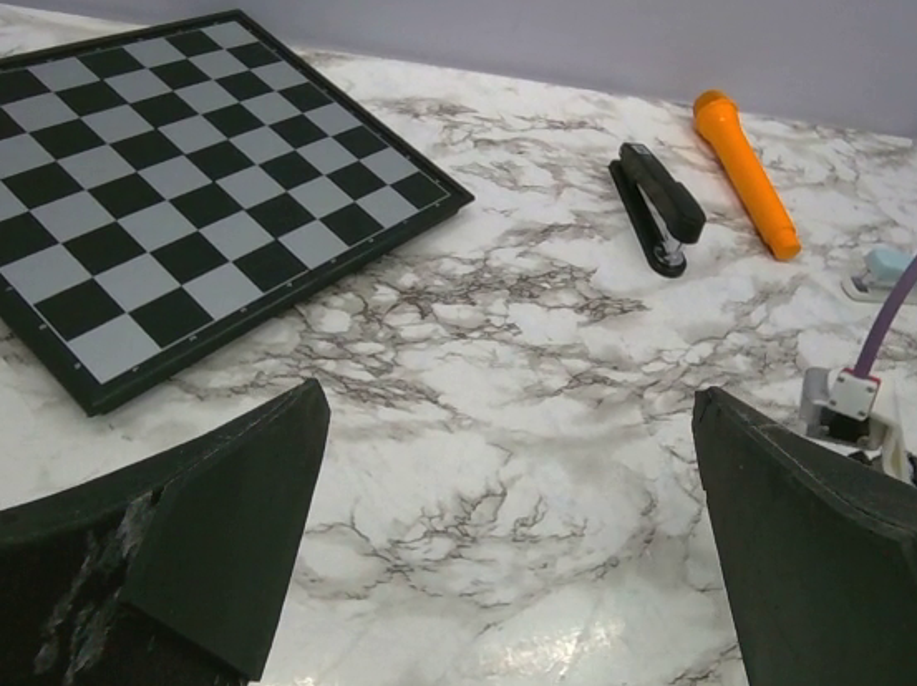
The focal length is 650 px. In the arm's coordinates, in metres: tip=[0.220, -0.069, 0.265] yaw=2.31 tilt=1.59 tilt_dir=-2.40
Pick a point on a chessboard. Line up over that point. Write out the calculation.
Chessboard: pixel (193, 183)
Where the gripper would land: (390, 665)
Gap right in the image: about -0.189 m
Gap up in the image: about 0.301 m
Image right, in the arm's axes = (cos(yaw), sin(yaw)) = (cos(2.31), sin(2.31)) = (-0.674, 0.739)
Image up, in the arm's axes = (-sin(yaw), cos(yaw)) = (-0.739, -0.674)
Move = gap right * image right + gap up * image up = -0.189 * (-0.674, 0.739) + 0.301 * (-0.739, -0.674) = (-0.095, -0.343) m
Goal = tip + move = (0.220, -0.069) + (-0.095, -0.343) = (0.125, -0.412) m
Distance to move = sqrt((-0.095)^2 + (-0.343)^2) = 0.356 m
Lined up to begin with (within 0.02 m)? 0.356 >= 0.02, so no
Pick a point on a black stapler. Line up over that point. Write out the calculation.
Black stapler: pixel (669, 219)
Where the gripper would land: (390, 665)
Gap right in the image: about 0.185 m
Gap up in the image: about 0.350 m
Image right, in the arm's axes = (cos(yaw), sin(yaw)) = (cos(2.31), sin(2.31)) = (-0.674, 0.739)
Image up, in the arm's axes = (-sin(yaw), cos(yaw)) = (-0.739, -0.674)
Move = gap right * image right + gap up * image up = 0.185 * (-0.674, 0.739) + 0.350 * (-0.739, -0.674) = (-0.383, -0.099) m
Goal = tip + move = (0.220, -0.069) + (-0.383, -0.099) = (-0.163, -0.168) m
Distance to move = sqrt((-0.383)^2 + (-0.099)^2) = 0.396 m
Lined up to begin with (within 0.02 m)? 0.396 >= 0.02, so no
